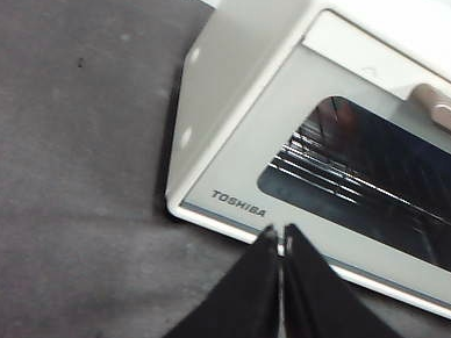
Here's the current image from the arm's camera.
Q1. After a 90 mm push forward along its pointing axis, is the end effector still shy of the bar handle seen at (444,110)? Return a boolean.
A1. true

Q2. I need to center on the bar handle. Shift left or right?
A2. right

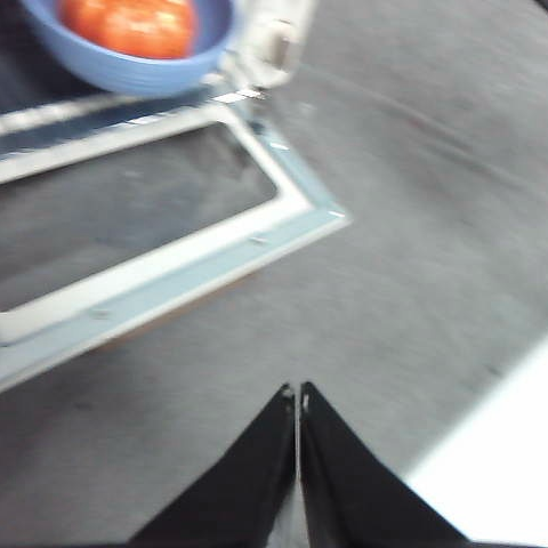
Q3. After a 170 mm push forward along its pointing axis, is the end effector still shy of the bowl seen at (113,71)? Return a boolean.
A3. true

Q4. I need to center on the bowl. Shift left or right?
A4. left

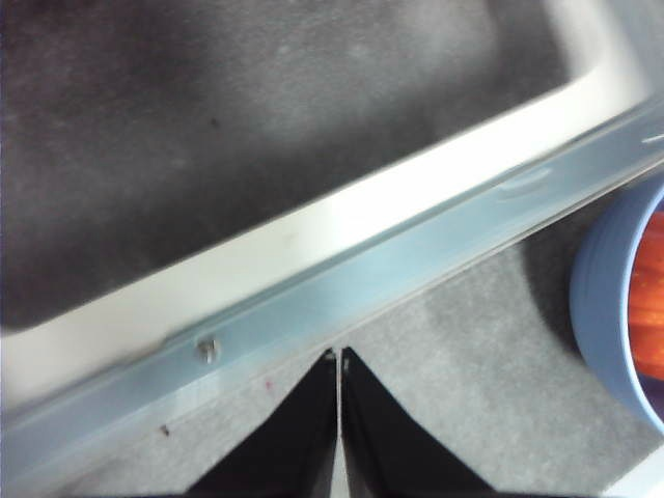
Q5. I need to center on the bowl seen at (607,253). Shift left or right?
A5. right

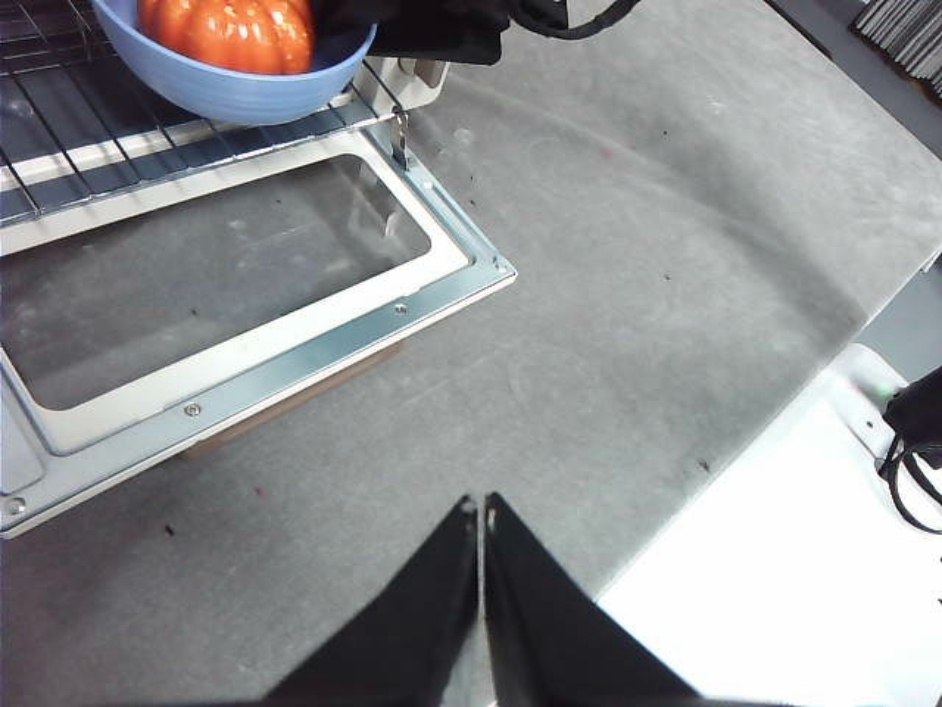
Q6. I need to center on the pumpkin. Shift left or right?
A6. left

